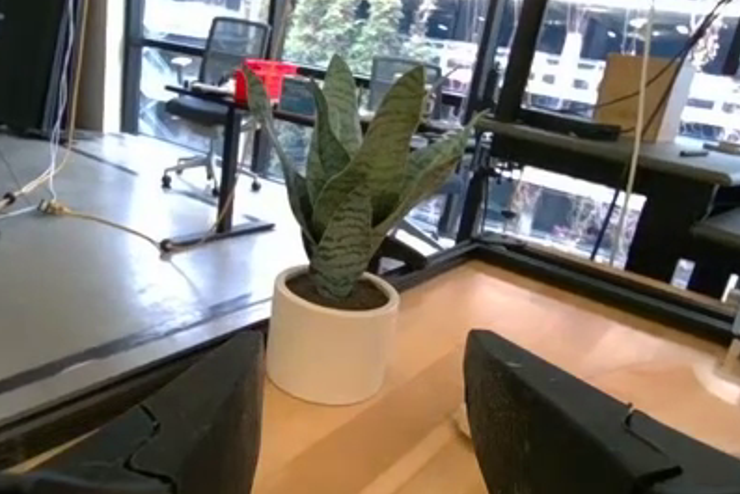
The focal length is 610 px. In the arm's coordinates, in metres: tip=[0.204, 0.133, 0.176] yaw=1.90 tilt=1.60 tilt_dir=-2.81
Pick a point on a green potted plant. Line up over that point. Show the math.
Green potted plant: at (345, 252)
Spot straight below the gripper: below the picture
Offset right in the picture ≈ 0.024 m
Offset up in the picture ≈ 0.314 m
Picture right, in the arm's axes = (cos(yaw), sin(yaw)) = (cos(1.90), sin(1.90)) = (-0.323, 0.946)
Picture up, in the arm's axes = (-sin(yaw), cos(yaw)) = (-0.946, -0.323)
Move = offset right · picture right + offset up · picture up = 0.024 · (-0.323, 0.946) + 0.314 · (-0.946, -0.323) = (-0.305, -0.079) m
Target = tip + move = (0.204, 0.133) + (-0.305, -0.079) = (-0.101, 0.054) m
Length of the move = √((-0.305)² + (-0.079)²) = 0.315 m
Lined up already (within 0.02 m)? 0.315 ≥ 0.02, so no
